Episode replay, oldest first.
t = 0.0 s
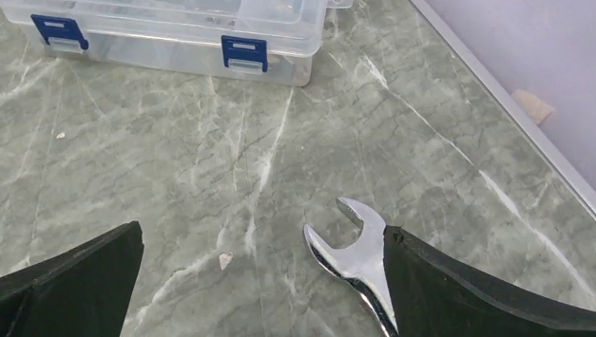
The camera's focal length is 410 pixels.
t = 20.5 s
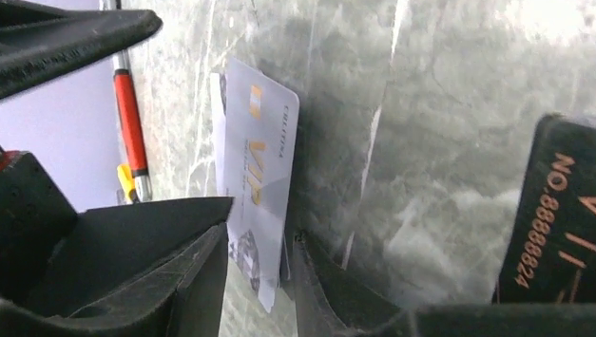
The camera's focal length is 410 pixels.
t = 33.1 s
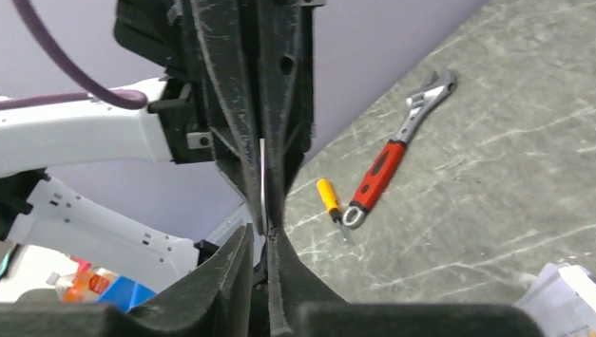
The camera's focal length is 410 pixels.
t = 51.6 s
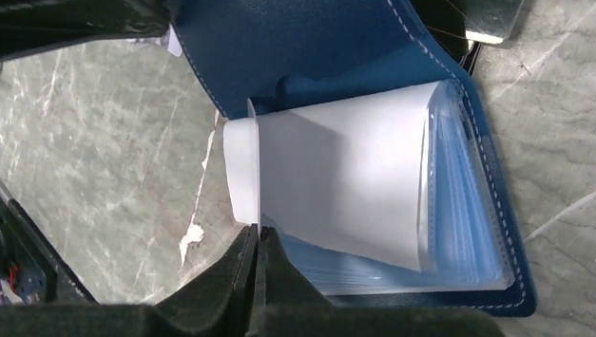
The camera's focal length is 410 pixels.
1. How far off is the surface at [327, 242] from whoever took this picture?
15.3 cm.
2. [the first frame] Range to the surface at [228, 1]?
27.7 cm.
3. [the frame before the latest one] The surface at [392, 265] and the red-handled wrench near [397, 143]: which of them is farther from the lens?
The red-handled wrench near [397, 143].
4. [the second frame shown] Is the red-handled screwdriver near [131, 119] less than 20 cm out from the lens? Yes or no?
No.
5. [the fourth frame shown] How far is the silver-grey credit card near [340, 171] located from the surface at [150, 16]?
9.6 cm.
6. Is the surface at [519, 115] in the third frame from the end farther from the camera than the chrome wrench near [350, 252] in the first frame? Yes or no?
No.
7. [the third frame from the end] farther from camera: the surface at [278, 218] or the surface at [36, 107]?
The surface at [36, 107].
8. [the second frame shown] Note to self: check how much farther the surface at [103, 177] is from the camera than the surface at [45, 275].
47.3 cm.
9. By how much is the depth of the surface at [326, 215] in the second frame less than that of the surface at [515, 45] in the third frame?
39.0 cm.
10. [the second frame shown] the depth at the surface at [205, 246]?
11.6 cm.
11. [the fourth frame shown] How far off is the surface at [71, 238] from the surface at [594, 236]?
35.3 cm.
